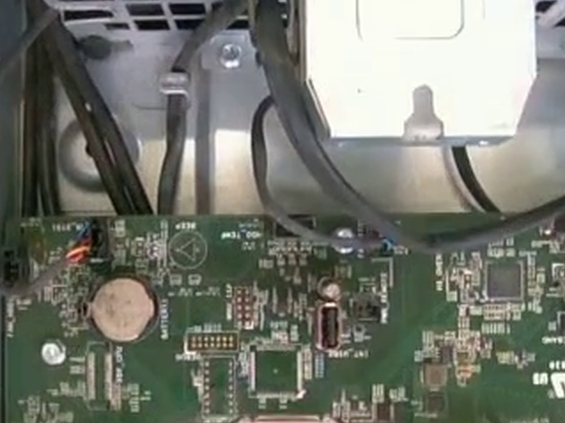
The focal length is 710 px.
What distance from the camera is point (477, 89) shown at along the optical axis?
0.150 meters

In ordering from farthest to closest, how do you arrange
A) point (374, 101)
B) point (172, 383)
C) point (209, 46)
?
point (209, 46), point (172, 383), point (374, 101)

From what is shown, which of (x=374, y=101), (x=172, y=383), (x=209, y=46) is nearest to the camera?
(x=374, y=101)

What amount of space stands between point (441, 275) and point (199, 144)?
0.305 feet

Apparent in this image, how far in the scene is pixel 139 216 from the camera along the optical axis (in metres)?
0.228

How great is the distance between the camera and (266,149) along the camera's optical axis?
0.240 meters

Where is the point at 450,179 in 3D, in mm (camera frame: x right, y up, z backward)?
(57, 11, -244)

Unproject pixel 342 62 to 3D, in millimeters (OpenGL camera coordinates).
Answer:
(12, 31, -149)

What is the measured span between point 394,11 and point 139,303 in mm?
120

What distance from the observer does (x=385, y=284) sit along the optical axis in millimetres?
227

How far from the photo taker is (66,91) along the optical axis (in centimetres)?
23.8

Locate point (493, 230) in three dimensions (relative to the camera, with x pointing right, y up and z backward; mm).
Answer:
(65, -6, -221)

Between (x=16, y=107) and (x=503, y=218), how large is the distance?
16.8 cm

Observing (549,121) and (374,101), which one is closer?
(374,101)

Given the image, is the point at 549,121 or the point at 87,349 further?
the point at 549,121

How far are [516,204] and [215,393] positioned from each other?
0.120 meters

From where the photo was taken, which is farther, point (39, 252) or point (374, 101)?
point (39, 252)

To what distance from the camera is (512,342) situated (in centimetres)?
22.7

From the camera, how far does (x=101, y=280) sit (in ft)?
0.738

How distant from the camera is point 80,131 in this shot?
0.799ft

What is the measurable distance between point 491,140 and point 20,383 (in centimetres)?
16.3

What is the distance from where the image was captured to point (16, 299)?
8.83 inches
